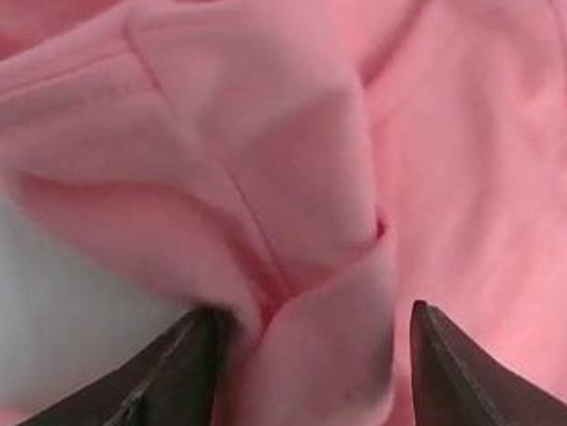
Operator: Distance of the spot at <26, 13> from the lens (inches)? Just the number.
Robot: 4.7
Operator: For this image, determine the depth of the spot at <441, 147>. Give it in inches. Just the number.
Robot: 6.0
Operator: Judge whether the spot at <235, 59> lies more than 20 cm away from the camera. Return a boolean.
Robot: false
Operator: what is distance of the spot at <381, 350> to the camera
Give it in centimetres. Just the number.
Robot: 14.9
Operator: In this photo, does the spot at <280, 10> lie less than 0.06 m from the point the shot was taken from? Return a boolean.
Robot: false
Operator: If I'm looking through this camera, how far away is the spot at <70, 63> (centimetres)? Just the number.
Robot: 11.7
